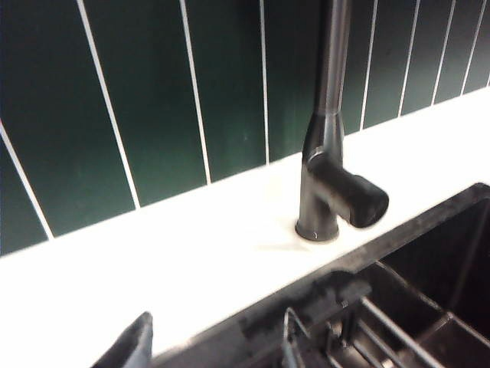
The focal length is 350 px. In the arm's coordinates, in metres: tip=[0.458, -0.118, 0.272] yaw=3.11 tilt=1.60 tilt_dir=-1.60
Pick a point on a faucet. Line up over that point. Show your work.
Faucet: at (325, 153)
Spot straight below the gripper: below the image
Gap right in the image: about 0.070 m
Gap up in the image: about 0.235 m
Image right, in the arm's axes = (cos(yaw), sin(yaw)) = (cos(3.11), sin(3.11)) = (-1.000, 0.032)
Image up, in the arm's axes = (-sin(yaw), cos(yaw)) = (-0.032, -1.000)
Move = gap right * image right + gap up * image up = 0.070 * (-1.000, 0.032) + 0.235 * (-0.032, -1.000) = (-0.078, -0.233) m
New position = tip + move = (0.458, -0.118) + (-0.078, -0.233) = (0.380, -0.351) m
Distance to move = sqrt((-0.078)^2 + (-0.233)^2) = 0.246 m
Lined up already (within 0.02 m)? 0.246 >= 0.02, so no
